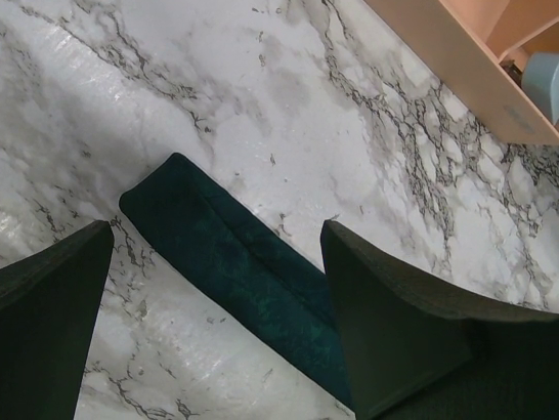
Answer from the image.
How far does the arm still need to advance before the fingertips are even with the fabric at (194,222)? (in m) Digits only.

0.034

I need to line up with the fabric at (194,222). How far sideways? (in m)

0.014 left

